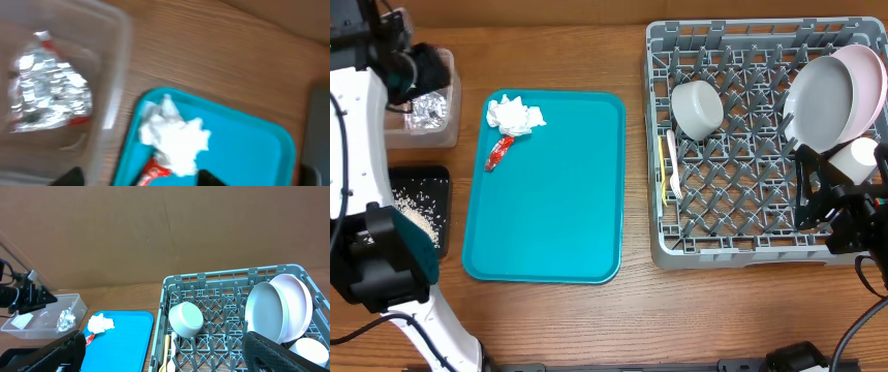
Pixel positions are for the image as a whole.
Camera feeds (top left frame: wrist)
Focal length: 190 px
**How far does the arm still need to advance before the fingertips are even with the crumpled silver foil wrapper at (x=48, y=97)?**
15.4 cm in the pointing direction.

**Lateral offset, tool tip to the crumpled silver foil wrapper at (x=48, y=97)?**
It comes to 11.7 cm left.

